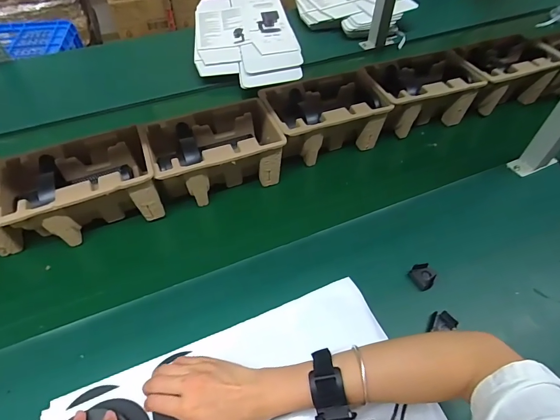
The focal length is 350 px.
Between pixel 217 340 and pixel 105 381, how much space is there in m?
0.144

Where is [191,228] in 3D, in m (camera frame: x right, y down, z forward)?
(-0.172, 0.036, 0.680)

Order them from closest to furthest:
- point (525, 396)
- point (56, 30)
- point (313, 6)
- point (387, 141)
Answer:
1. point (525, 396)
2. point (387, 141)
3. point (313, 6)
4. point (56, 30)

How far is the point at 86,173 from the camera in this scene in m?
0.579

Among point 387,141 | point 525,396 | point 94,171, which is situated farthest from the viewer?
point 387,141

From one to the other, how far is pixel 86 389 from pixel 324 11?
44.21 inches

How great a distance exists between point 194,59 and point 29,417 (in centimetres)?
81.7

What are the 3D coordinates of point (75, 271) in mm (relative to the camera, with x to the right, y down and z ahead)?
(-358, 108, 611)

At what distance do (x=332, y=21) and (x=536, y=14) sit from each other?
2.331 ft

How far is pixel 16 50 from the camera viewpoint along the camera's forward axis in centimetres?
120.2

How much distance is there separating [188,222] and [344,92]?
0.406 metres

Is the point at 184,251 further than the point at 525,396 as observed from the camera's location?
Yes

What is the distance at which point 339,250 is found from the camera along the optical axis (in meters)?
0.693

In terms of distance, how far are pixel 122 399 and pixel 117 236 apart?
308mm

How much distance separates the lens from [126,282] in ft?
2.145

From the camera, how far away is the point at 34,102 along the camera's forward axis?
0.885 metres

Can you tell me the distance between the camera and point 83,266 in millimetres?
613

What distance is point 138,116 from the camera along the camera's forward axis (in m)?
0.860

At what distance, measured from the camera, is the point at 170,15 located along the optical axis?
5.397 ft

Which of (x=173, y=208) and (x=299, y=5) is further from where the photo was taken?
(x=299, y=5)

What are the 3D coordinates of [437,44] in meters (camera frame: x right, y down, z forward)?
(0.468, -0.494, 1.045)

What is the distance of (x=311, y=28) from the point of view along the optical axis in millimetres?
1076

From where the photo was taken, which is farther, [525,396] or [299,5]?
[299,5]
